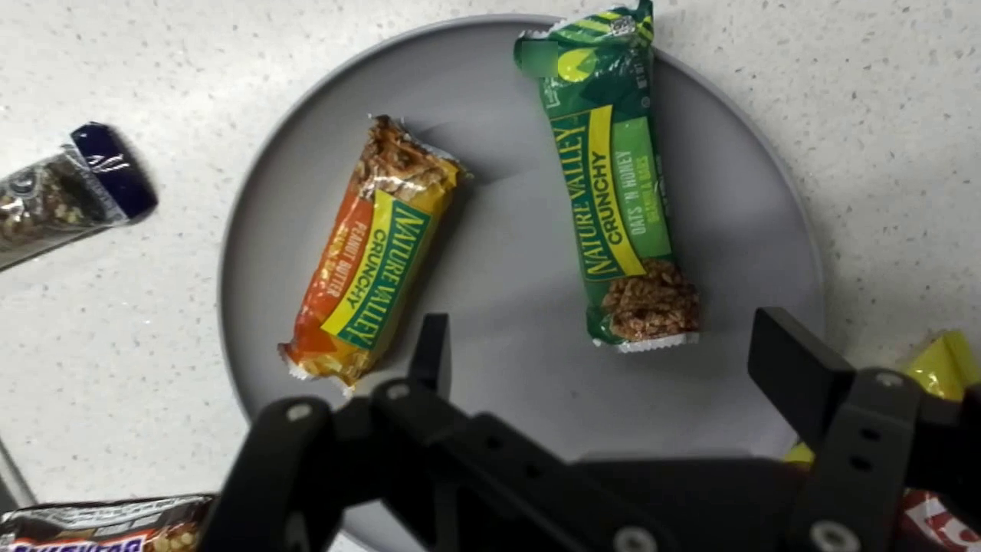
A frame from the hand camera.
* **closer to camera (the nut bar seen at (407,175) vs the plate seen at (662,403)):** The nut bar.
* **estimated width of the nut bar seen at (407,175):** 0.04 m.
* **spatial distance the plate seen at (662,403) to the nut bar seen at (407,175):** 0.15 m.
